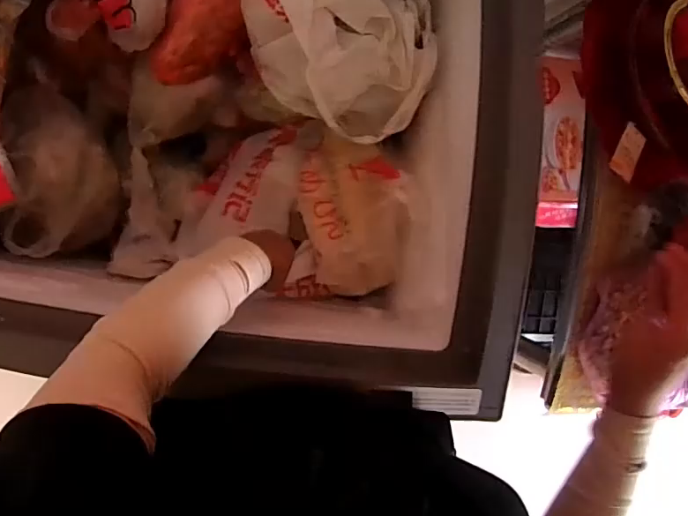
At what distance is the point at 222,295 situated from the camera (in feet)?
1.37

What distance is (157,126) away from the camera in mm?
711

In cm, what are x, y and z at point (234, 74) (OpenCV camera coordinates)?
(-14.4, -25.1, 69.8)

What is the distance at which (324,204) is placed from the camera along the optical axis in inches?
25.04

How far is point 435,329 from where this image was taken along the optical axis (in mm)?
551

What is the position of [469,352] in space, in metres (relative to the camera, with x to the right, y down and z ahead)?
(0.119, 0.088, 0.495)

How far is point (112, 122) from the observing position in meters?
0.79

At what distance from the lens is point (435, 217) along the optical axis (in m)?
0.57

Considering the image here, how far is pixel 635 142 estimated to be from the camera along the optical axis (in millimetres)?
650

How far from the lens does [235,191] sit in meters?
0.71

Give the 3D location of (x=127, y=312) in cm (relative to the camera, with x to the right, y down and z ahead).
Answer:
(-15.2, 4.0, 36.1)

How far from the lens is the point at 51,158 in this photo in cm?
62.3

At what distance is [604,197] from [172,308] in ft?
1.89

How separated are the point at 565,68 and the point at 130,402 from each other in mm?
973
